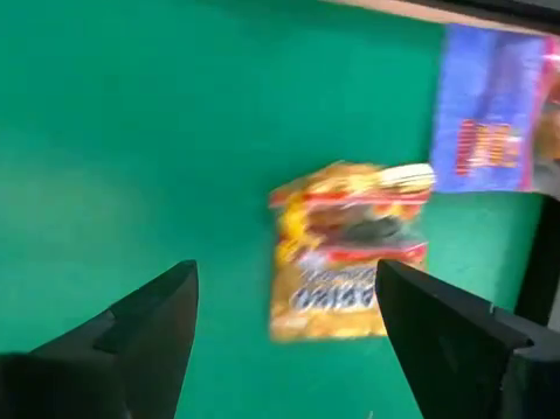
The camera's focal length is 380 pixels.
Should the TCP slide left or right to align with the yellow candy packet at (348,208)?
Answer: right
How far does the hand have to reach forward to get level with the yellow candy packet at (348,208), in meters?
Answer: approx. 0.062 m
